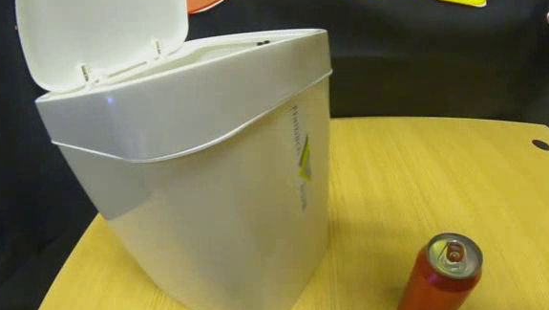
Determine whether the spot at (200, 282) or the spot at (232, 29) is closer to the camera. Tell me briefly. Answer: The spot at (200, 282) is closest.
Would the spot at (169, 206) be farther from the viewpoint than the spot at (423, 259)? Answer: No
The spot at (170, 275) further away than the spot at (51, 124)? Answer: Yes
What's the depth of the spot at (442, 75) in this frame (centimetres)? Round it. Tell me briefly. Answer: That's 58 cm.
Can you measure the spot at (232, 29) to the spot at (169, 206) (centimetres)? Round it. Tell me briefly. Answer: My estimate is 51 cm.
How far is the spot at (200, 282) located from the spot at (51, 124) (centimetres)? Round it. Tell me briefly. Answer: Looks like 19 cm.
